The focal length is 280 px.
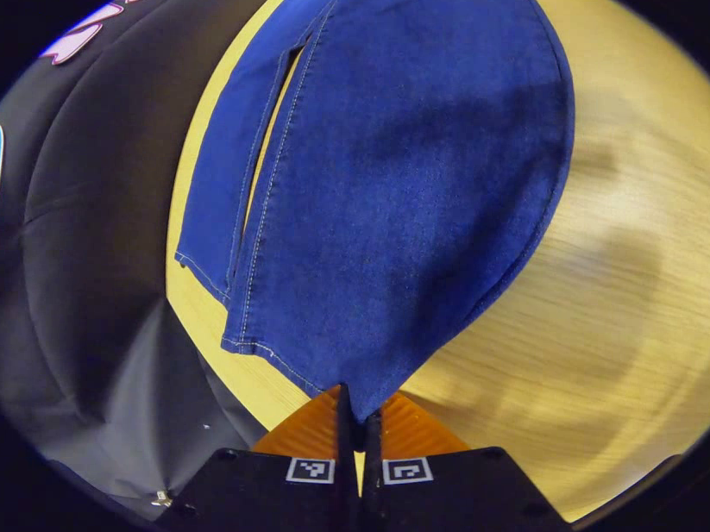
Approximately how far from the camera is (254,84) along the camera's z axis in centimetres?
20.3

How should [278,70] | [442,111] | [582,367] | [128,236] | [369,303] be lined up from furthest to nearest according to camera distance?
[128,236]
[278,70]
[369,303]
[442,111]
[582,367]

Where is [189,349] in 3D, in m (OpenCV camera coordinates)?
(-0.304, 0.175, 0.420)

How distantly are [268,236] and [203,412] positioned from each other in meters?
0.438

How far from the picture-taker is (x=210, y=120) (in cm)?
26.8

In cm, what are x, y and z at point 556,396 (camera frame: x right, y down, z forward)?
(8.2, 6.2, 7.9)

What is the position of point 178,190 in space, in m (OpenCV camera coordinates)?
(-0.290, -0.139, 0.369)

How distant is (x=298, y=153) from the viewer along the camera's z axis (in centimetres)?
15.5

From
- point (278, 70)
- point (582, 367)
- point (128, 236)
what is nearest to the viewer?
point (582, 367)

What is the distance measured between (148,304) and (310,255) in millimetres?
440

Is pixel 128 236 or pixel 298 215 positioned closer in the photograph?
pixel 298 215

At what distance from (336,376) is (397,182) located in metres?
0.120

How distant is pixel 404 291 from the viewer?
11.8 centimetres

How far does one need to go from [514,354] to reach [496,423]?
42mm

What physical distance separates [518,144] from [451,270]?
0.205ft

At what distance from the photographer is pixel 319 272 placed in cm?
14.9

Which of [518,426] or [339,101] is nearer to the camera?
[518,426]

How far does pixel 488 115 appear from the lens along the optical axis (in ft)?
0.279

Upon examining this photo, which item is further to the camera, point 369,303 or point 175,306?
point 175,306

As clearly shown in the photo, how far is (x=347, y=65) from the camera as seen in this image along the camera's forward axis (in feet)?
0.412

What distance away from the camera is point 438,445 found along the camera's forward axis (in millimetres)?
74

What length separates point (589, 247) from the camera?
0.073 m

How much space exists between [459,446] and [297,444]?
0.057 metres
